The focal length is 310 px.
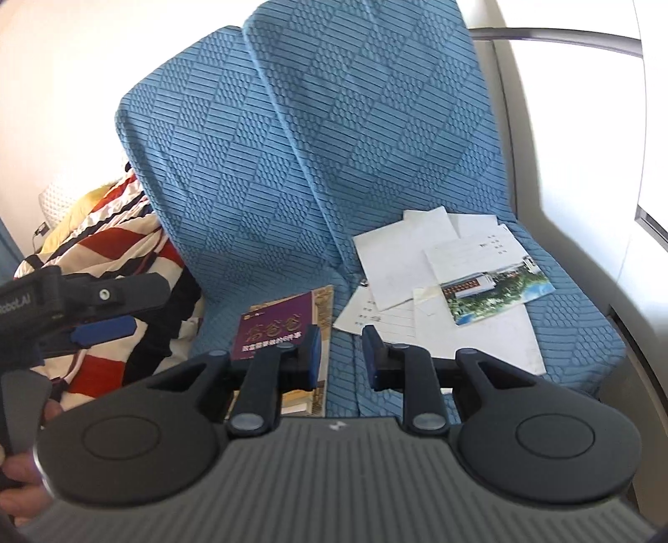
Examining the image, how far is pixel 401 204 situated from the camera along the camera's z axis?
0.568m

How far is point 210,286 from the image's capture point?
67.6cm

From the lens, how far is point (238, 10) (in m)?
1.066

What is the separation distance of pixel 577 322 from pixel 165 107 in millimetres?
773

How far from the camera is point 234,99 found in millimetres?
464

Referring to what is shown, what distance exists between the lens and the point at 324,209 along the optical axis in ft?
1.741

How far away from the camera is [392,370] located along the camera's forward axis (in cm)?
9.1

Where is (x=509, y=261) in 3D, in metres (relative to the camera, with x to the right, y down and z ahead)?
(0.283, 0.001, 0.466)

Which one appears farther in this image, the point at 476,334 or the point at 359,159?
the point at 359,159

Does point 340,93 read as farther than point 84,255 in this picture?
No

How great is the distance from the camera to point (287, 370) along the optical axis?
8.8cm

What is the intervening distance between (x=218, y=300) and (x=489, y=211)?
0.625 meters

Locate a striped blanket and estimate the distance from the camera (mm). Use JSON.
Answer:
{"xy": [112, 259], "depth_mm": 628}

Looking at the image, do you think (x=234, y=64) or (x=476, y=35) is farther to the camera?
(x=476, y=35)

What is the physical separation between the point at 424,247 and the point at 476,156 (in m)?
0.195

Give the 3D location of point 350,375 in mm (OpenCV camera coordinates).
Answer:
(15, 162, 419)

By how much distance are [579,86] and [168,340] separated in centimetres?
86.2

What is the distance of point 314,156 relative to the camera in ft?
1.589
